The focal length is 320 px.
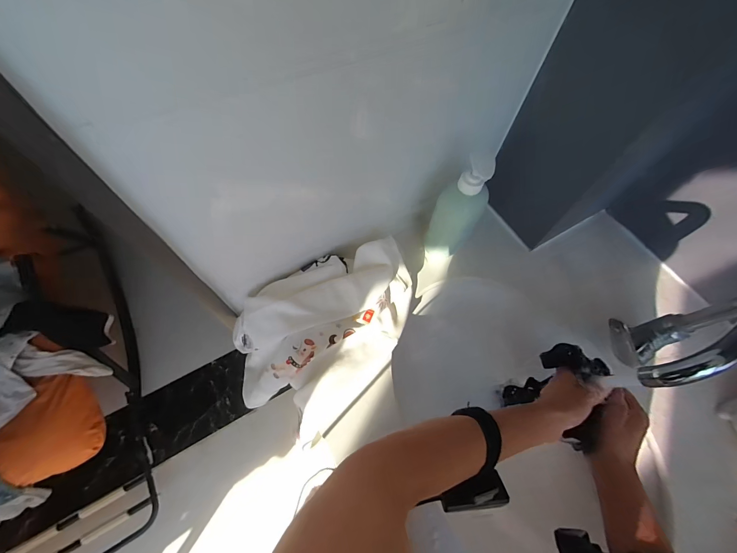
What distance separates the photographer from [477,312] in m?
0.660

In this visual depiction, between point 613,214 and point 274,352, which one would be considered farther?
point 613,214

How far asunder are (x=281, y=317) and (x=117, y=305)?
1249 millimetres

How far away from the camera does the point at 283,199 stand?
699mm

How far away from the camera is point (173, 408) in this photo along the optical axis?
1.238m

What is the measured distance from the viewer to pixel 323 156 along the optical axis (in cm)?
69.9

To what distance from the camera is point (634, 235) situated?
2.090ft

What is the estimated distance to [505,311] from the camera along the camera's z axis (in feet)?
2.121

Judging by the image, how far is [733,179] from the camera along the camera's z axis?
0.497m

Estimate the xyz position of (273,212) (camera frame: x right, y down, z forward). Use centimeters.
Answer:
(-20.7, -14.0, 69.5)

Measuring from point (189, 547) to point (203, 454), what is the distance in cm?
27.2

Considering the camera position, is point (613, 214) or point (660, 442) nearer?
point (660, 442)

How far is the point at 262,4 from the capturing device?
1.905 feet

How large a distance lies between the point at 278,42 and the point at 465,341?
0.698 metres

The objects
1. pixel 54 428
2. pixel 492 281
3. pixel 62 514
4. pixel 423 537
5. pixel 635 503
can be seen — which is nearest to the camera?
pixel 635 503

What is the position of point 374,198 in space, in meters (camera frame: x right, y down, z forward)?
(0.013, -0.168, 0.686)

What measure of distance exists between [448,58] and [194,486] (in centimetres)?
145.6

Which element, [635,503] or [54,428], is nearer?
[635,503]

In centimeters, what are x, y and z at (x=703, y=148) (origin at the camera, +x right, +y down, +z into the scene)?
(55.4, -21.2, 52.6)

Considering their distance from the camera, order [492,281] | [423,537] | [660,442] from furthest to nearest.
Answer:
[492,281] > [660,442] > [423,537]

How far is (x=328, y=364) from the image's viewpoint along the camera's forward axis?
49.1cm

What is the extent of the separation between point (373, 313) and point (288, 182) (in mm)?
368

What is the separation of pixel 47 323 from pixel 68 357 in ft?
0.413
